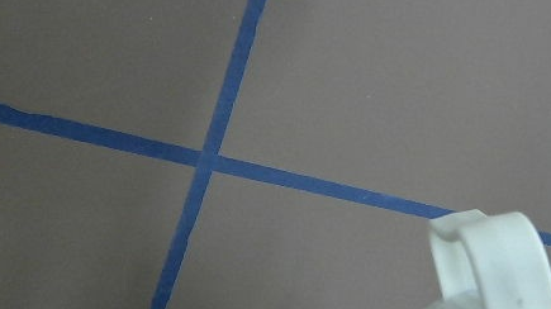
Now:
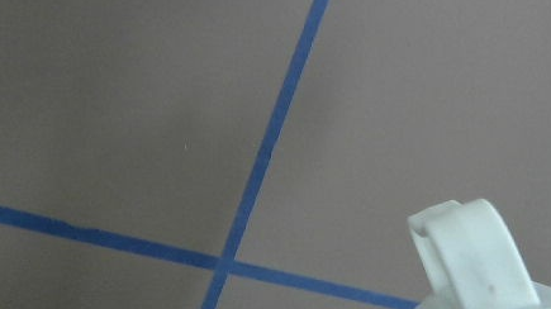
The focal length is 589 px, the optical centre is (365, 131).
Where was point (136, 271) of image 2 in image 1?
[104, 167]
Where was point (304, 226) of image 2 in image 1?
[297, 119]
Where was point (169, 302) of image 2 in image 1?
[145, 203]
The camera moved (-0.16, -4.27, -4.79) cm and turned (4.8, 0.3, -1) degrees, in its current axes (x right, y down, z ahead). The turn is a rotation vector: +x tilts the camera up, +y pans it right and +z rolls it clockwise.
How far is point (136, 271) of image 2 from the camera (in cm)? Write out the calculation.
Same point in image 1: (104, 167)
Lens distortion: small
Without the rotation = (104, 167) rotated by (-4.8, -0.3, 1) degrees = (97, 212)
Shift in y = 212 - 271 = -59 px
Pixels from centre = 212 - 131 = 81 px
Depth = (focal length × move down - pixels from centre × move ahead) / shift = (589 × (-4.27) - 81 × (-4.79)) / (-59) = (-2515.03 - (-387.99)) / (-59) = -2127.04 / (-59) = 36.1 cm
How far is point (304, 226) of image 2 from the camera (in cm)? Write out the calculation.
Same point in image 1: (297, 119)
Lens distortion: small
Without the rotation = (297, 119) rotated by (-4.8, -0.3, 1) degrees = (294, 167)
Shift in y = 167 - 226 = -59 px
Pixels from centre = 167 - 131 = 36 px
Depth = (focal length × move down - pixels from centre × move ahead) / shift = (589 × (-4.27) - 36 × (-4.79)) / (-59) = (-2515.03 - (-172.44)) / (-59) = -2342.59 / (-59) = 39.7 cm
